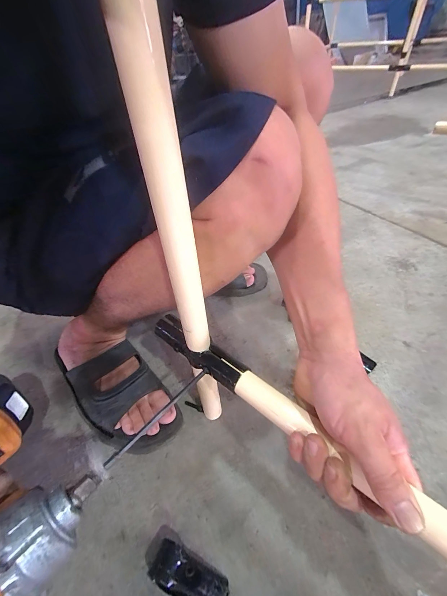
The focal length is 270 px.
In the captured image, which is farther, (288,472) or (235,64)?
(288,472)

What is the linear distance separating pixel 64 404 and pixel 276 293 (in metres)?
0.448

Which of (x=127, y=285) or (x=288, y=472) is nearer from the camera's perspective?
(x=127, y=285)

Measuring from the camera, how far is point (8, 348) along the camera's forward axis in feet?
1.791

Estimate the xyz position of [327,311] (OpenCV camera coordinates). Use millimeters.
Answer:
(95, 13, 249)

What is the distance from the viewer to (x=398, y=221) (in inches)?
30.67

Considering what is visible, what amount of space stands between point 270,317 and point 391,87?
2.572 meters

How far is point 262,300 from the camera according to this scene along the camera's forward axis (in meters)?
0.590

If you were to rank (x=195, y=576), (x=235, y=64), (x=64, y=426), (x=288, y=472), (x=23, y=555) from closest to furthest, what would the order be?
1. (x=23, y=555)
2. (x=235, y=64)
3. (x=195, y=576)
4. (x=288, y=472)
5. (x=64, y=426)

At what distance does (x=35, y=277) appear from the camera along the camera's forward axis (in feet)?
1.026

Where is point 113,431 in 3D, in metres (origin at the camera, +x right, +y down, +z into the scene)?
(-0.153, 0.186, 0.379)

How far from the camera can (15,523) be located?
187mm

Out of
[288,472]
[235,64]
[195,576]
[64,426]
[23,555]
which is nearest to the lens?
[23,555]

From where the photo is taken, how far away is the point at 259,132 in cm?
20.6

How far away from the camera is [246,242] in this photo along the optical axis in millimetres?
236

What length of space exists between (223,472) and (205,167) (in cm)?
37.0

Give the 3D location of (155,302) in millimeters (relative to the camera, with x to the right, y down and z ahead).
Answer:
(-71, 5, 285)

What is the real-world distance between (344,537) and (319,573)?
0.154ft

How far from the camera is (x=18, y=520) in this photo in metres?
0.188

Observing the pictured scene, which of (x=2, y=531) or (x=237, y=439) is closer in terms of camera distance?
(x=2, y=531)

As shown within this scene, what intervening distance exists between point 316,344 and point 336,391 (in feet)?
0.146

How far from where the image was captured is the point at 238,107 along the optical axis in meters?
0.200

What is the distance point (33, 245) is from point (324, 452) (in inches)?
13.38
